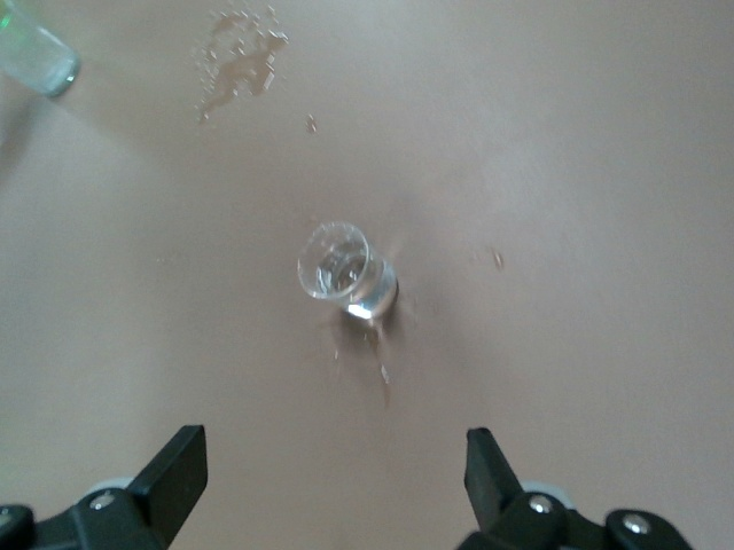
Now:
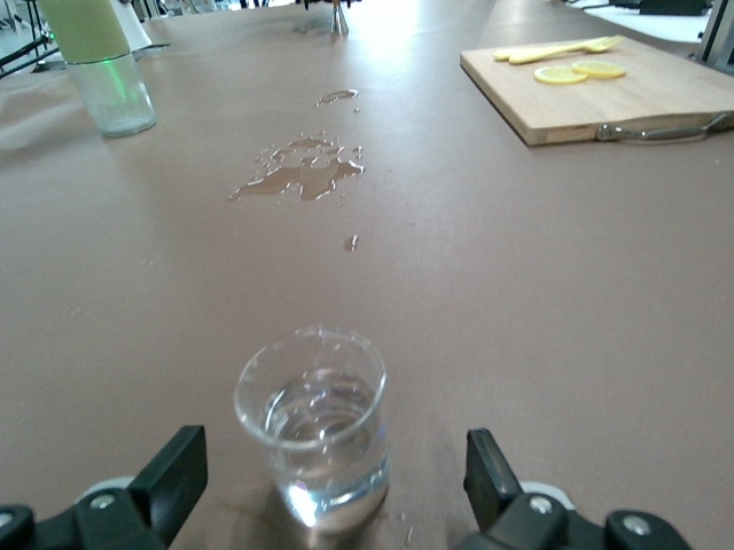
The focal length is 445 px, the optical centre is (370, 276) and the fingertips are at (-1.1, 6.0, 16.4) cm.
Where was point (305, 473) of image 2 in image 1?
[354, 298]
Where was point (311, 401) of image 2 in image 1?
[337, 262]
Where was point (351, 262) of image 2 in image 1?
[319, 143]
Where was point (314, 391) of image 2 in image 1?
[336, 259]
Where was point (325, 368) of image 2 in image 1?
[334, 244]
